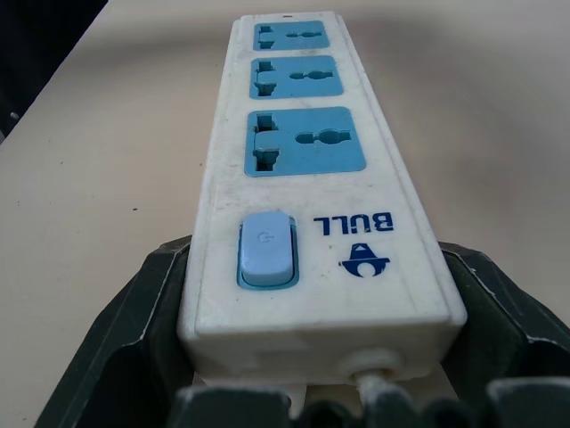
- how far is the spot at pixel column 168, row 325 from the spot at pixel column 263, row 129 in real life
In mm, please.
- It's about 71mm.
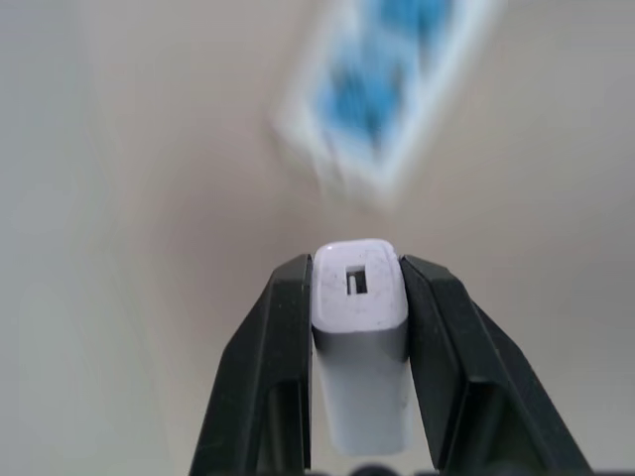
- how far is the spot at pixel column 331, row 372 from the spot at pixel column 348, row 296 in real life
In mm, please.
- It's about 19mm.
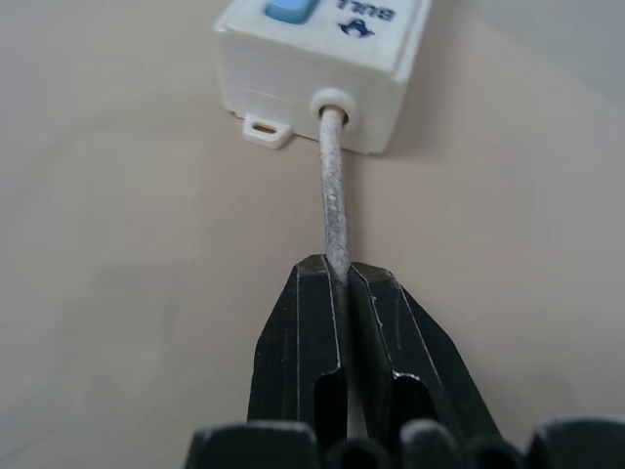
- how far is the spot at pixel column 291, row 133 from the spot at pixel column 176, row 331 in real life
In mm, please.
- It's about 84mm.
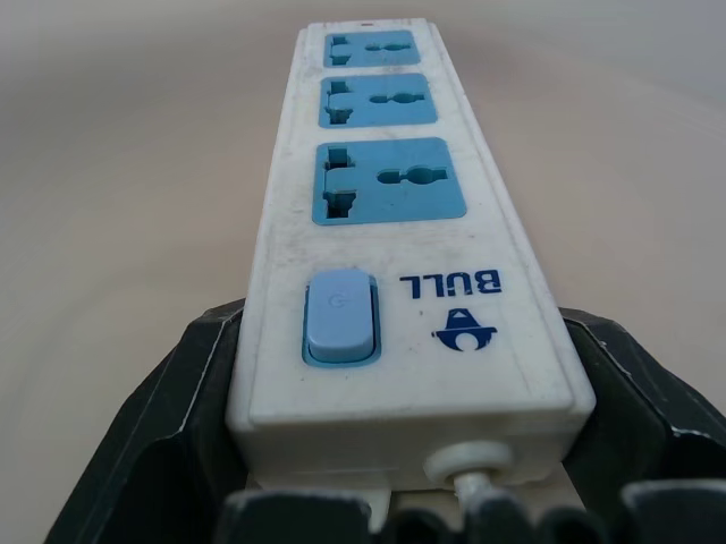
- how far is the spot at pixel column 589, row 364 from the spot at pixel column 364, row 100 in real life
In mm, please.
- It's about 97mm.
